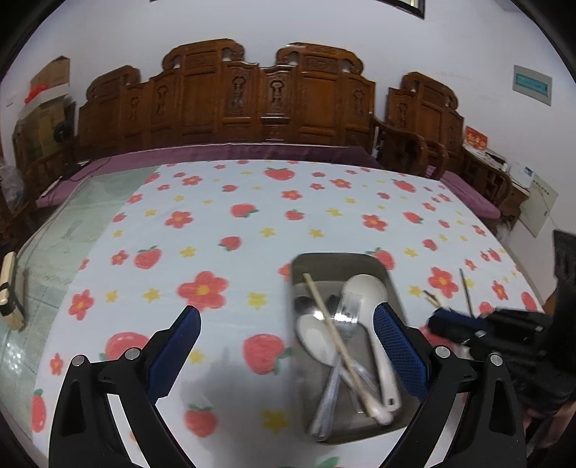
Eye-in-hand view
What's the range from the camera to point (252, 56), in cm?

roughly 92.6 cm

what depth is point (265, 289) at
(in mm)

roughly 287 mm

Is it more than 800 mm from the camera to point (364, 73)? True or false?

true

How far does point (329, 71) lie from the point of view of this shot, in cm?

roughly 98.0 cm

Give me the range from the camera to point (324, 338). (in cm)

roughly 22.0 cm

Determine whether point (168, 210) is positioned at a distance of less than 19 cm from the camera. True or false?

false

